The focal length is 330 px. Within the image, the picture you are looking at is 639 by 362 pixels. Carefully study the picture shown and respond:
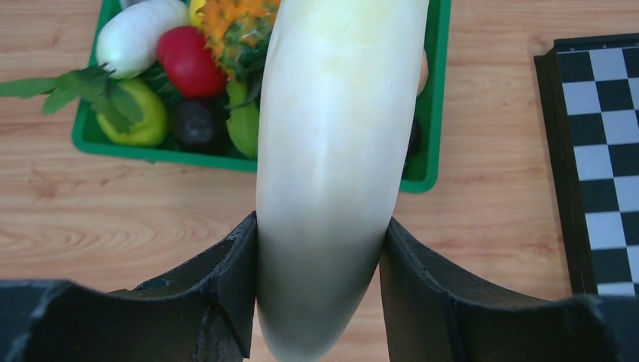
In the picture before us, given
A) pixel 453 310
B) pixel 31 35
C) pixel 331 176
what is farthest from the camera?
pixel 31 35

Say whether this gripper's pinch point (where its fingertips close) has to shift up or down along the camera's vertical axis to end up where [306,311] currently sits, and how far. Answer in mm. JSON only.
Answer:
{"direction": "down", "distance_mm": 30}

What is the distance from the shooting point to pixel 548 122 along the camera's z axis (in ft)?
1.23

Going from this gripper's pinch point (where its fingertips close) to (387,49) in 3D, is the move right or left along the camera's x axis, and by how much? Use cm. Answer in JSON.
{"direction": "right", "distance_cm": 2.1}

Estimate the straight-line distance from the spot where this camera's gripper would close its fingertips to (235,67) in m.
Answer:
0.20

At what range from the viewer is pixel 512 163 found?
1.236 feet

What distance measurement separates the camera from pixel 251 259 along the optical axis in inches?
4.51

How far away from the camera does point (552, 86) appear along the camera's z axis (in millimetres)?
364

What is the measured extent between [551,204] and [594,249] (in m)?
0.06

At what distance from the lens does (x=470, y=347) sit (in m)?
0.06

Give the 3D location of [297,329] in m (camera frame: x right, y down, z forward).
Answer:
(-0.011, 0.056, 0.126)

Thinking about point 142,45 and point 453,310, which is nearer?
point 453,310

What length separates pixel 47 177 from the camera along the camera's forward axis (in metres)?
0.39

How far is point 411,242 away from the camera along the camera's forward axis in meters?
0.11

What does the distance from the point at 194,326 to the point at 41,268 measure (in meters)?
0.44

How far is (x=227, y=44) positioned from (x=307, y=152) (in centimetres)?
21.8

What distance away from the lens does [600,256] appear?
12.77 inches

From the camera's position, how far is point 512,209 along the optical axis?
37.0 cm

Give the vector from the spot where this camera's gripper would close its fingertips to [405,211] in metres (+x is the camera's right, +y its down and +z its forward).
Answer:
(0.092, 0.014, 0.223)

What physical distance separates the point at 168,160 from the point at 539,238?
0.41 metres

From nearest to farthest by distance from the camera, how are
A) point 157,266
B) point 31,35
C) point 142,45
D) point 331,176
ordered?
point 331,176, point 142,45, point 157,266, point 31,35

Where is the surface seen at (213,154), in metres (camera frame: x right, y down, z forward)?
(-0.120, -0.032, 0.350)

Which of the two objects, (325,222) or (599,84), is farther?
(599,84)

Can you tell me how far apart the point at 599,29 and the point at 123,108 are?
550 millimetres

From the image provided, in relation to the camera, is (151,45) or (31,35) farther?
(31,35)

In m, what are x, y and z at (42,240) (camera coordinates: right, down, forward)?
(-0.332, 0.066, 0.378)

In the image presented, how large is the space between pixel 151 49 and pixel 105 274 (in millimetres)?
256
